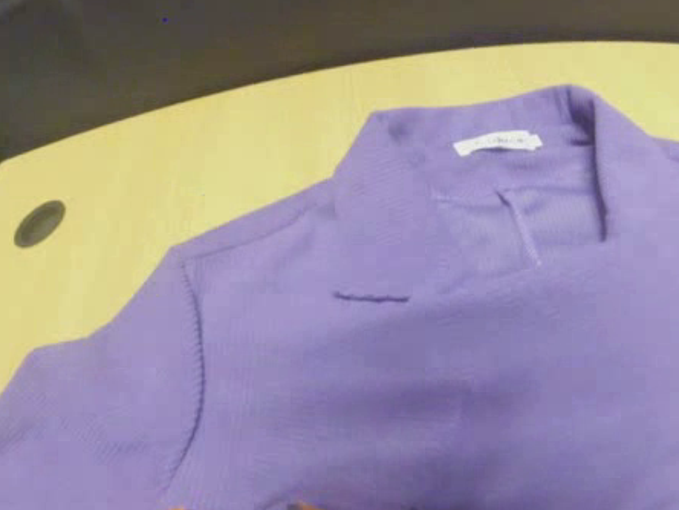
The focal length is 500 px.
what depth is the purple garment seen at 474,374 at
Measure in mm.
183 millimeters
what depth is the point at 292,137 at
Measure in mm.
339 millimeters
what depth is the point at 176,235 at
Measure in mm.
293 millimeters
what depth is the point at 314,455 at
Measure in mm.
181 millimeters
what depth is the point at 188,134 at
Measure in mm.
372 millimeters
